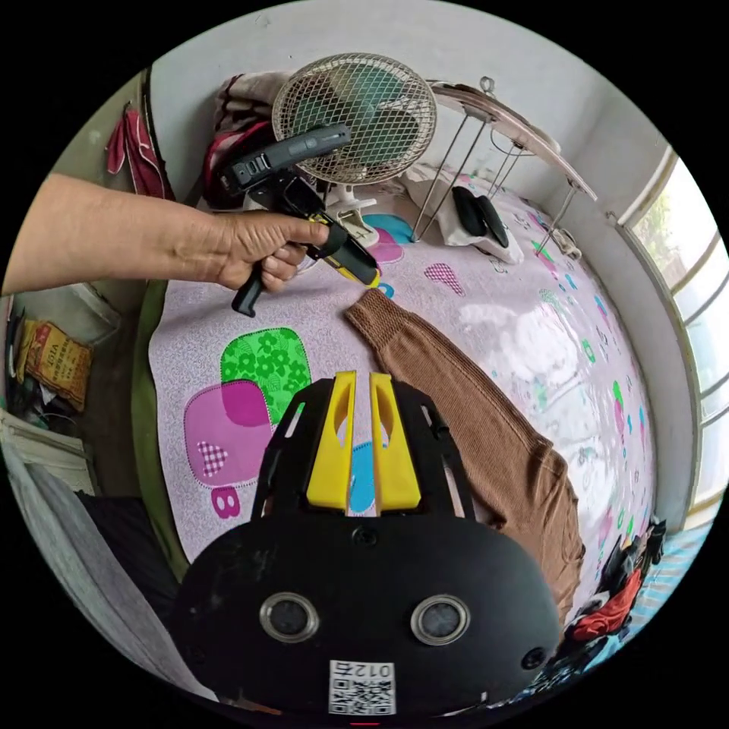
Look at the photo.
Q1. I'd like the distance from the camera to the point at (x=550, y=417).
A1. 13.3 inches

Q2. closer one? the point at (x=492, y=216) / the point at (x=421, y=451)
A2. the point at (x=421, y=451)

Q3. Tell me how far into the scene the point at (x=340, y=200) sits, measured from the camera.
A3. 13.1 inches

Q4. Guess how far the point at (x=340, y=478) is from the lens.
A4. 2.5 inches

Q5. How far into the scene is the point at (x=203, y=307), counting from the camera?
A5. 10.3 inches

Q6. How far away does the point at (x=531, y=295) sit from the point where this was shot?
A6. 18.8 inches

